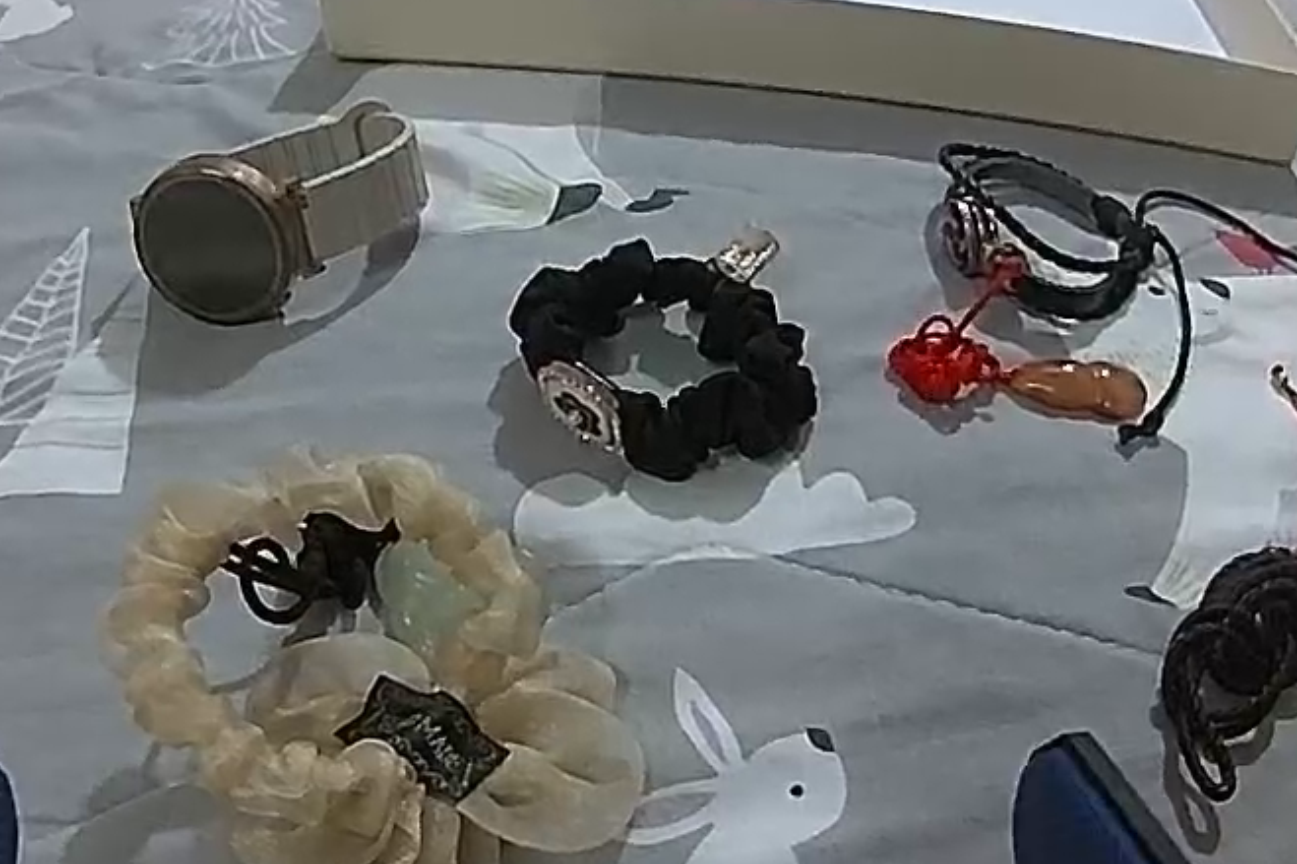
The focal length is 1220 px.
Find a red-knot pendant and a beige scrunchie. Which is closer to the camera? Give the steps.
Red-knot pendant: at (1020, 378), depth ≈ 26.4 cm
Beige scrunchie: at (367, 711), depth ≈ 20.0 cm
Depths: 20.0 < 26.4
Closer to the camera: beige scrunchie
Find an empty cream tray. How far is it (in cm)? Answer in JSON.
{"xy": [788, 28], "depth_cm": 35.1}
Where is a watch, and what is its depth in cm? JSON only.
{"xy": [274, 215], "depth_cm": 27.8}
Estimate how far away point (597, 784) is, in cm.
19.5
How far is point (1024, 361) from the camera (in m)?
0.272
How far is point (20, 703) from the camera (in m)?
0.217
